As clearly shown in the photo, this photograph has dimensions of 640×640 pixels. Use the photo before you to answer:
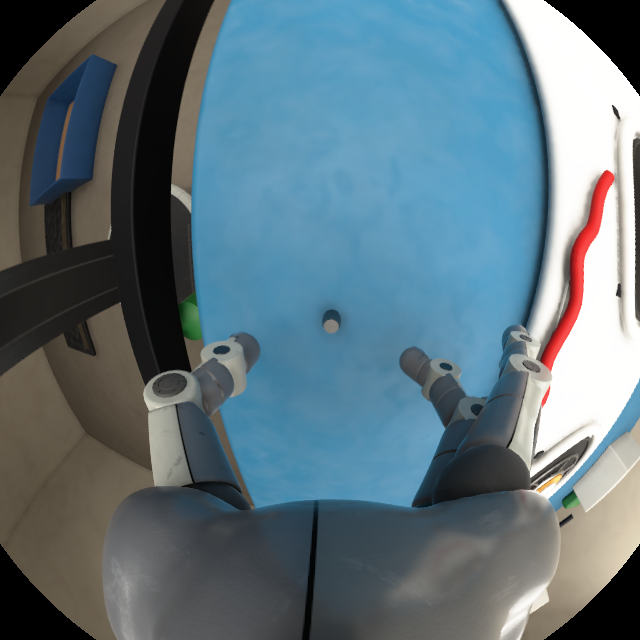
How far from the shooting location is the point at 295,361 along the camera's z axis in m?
0.222

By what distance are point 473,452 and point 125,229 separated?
343 millimetres

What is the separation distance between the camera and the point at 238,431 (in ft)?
0.894

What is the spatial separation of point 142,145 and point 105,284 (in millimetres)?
607

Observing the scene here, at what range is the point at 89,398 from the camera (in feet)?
5.127

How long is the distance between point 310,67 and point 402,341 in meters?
0.263

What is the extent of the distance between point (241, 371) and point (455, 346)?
19.3cm

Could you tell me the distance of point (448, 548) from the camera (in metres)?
0.017

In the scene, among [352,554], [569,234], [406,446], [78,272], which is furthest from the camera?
[78,272]

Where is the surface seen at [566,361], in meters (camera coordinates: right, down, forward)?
(0.294, 0.050, 0.166)

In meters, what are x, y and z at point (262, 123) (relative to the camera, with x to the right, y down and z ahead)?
(-0.047, -0.161, 0.141)

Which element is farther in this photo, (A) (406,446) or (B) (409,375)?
(A) (406,446)

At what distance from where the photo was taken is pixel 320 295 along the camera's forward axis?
0.195 meters

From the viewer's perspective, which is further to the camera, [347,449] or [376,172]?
[347,449]

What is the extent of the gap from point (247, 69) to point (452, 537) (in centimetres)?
28.6

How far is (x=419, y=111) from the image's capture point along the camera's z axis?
12.6 centimetres

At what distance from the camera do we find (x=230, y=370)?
0.121 meters

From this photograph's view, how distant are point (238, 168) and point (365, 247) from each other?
0.125 m

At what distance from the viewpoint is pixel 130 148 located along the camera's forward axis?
160 millimetres

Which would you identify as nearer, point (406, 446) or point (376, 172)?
point (376, 172)

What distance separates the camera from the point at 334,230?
6.85 inches

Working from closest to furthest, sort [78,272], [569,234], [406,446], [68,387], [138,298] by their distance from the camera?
[569,234] → [138,298] → [406,446] → [78,272] → [68,387]

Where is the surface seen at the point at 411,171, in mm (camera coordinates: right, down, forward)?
(72, -117, 150)
